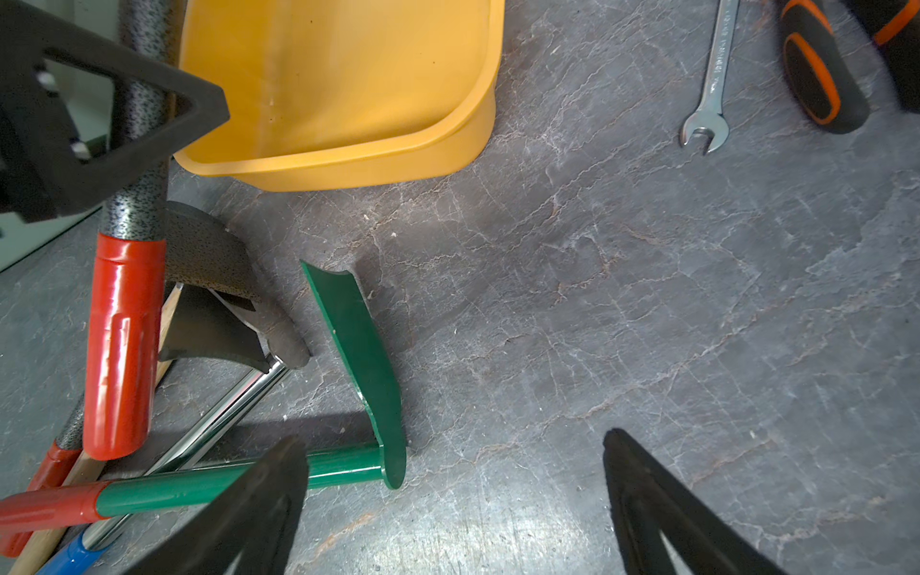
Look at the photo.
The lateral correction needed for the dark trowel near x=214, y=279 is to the left.
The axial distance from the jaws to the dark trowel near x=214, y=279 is 5.7 inches.
